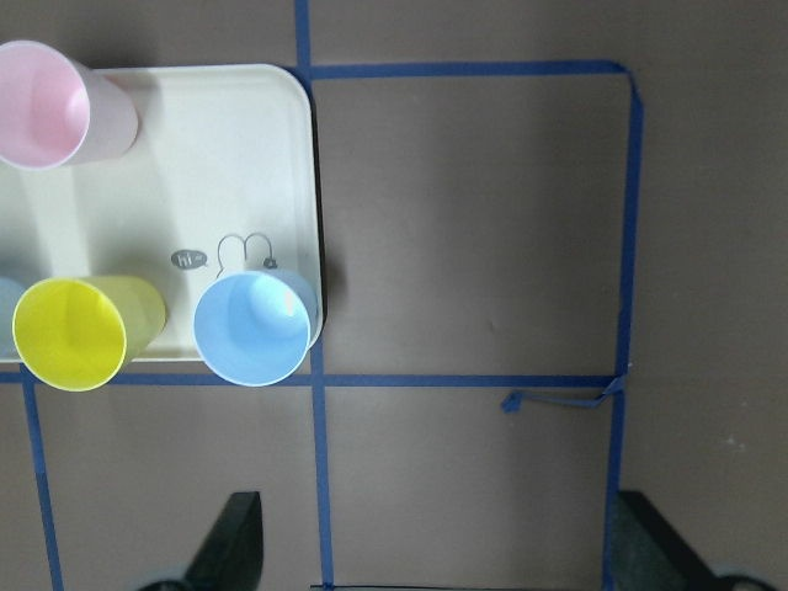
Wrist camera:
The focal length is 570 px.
**What about the tray near <211, 161>, within 600 millimeters of the jaw tips? Answer yes or no.**
yes

